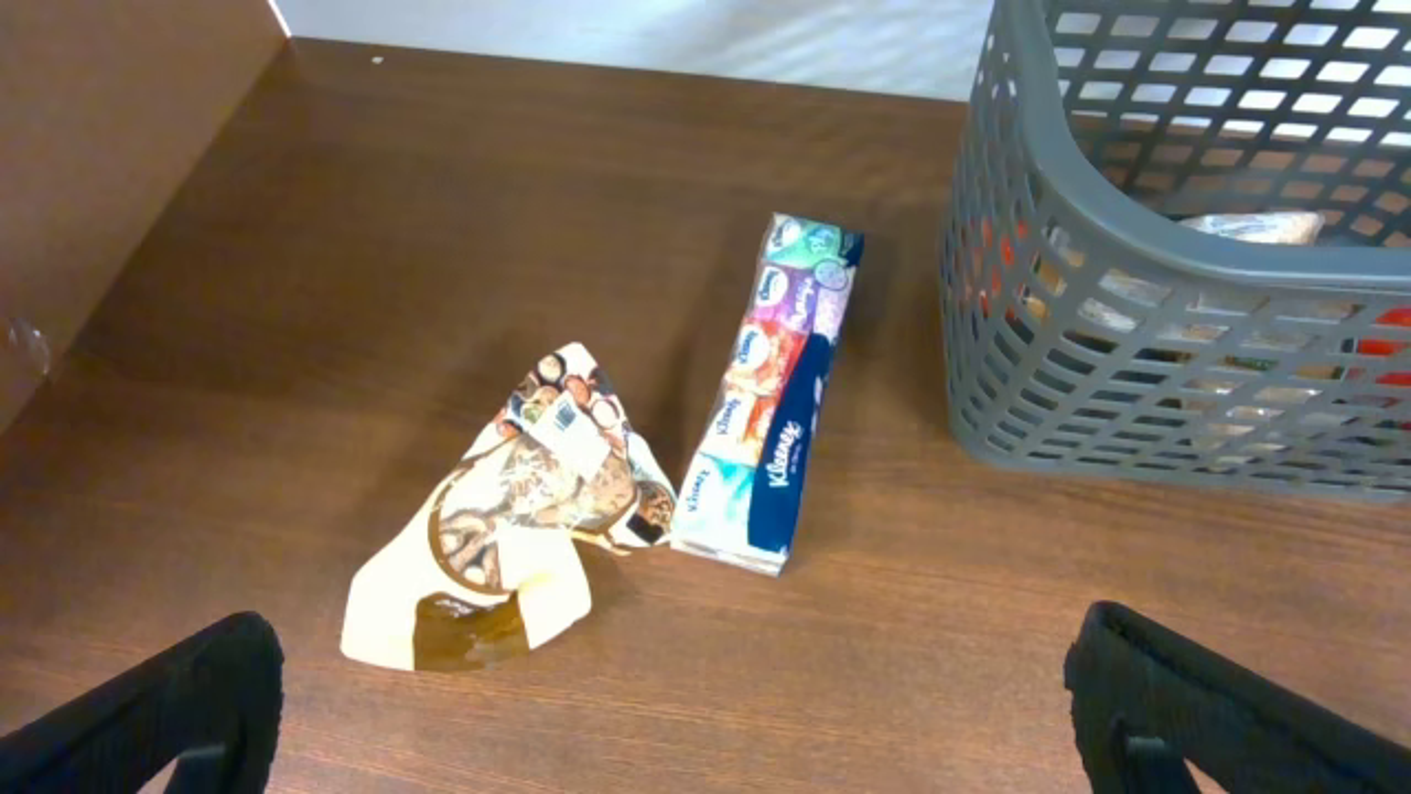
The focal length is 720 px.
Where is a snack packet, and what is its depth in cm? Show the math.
Location: (468, 592)
Edge pixels: (413, 669), (626, 422)
Span in pixels = sqrt((626 - 413)^2 + (669 - 422)^2) = 326 px
Physical span: about 19.3 cm
Distance = focal length * physical span / span in pixels = 720 * 19.3 / 326 = 42.6 cm
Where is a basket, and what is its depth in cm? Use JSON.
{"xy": [1275, 84], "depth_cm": 47.7}
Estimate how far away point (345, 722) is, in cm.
42.9
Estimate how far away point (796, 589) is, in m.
0.47
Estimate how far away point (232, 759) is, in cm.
8.7
